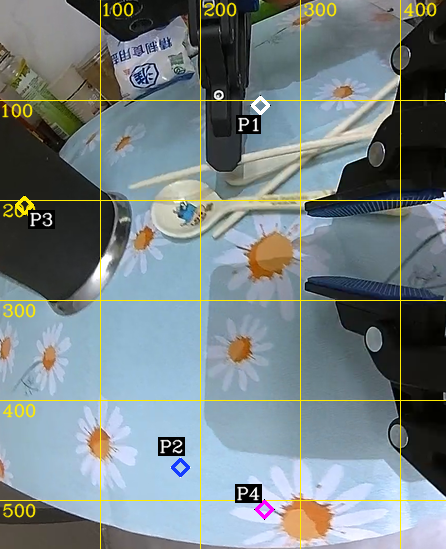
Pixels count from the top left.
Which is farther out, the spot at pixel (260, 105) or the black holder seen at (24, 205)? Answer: spot at pixel (260, 105)
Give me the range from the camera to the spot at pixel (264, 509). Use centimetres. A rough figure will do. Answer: 12
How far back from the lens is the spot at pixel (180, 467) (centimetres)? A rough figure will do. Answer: 15
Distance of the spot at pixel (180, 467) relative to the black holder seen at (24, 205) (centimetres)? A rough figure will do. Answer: 18
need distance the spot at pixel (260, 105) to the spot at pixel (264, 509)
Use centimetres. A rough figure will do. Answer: 27
